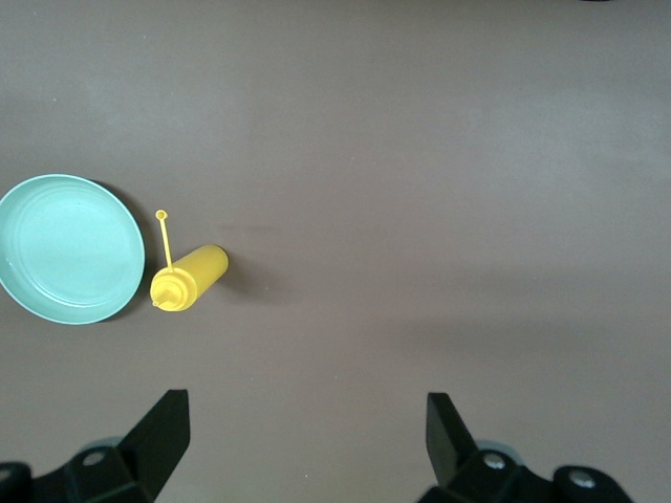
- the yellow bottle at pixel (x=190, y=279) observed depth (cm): 42
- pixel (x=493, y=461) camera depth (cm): 10
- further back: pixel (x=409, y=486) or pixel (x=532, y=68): pixel (x=409, y=486)
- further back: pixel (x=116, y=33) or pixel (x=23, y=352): pixel (x=23, y=352)
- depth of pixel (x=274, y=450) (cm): 61
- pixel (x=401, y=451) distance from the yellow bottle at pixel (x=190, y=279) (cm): 42
